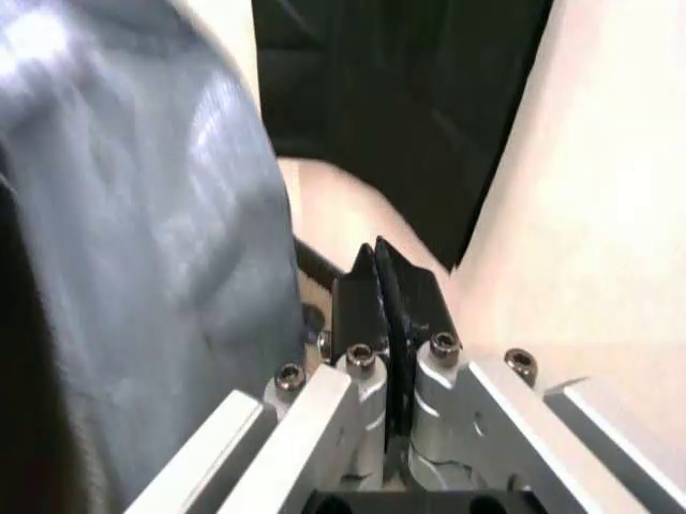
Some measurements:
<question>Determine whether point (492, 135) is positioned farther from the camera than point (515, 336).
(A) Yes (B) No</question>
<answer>(B) No</answer>
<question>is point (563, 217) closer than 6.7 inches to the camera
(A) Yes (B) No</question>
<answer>(B) No</answer>
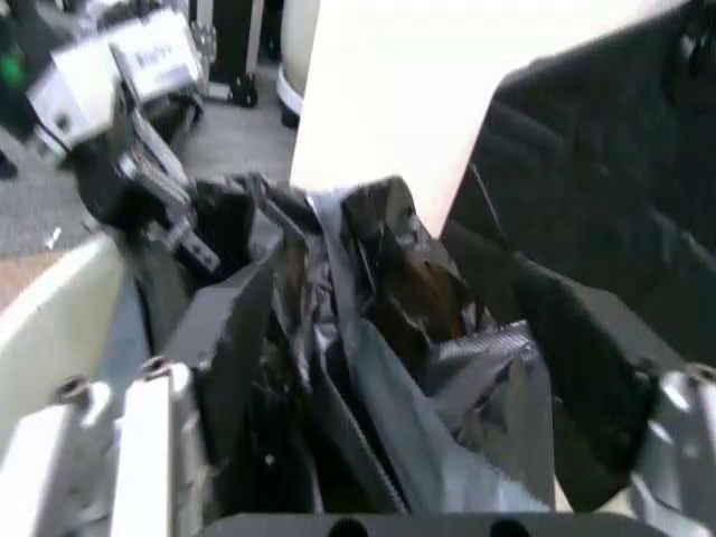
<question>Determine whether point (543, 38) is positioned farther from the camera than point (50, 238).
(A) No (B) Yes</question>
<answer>(A) No</answer>
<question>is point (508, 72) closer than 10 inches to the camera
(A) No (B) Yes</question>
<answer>(A) No</answer>
